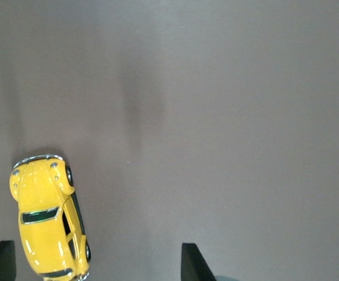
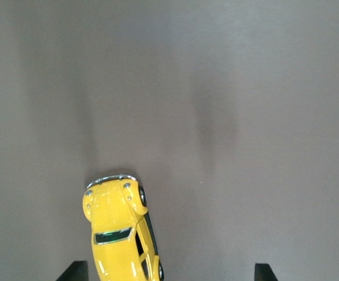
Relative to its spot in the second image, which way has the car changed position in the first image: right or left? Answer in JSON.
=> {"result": "left"}
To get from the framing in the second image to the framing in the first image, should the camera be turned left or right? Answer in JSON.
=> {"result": "right"}
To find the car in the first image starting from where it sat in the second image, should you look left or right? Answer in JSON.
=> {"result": "left"}
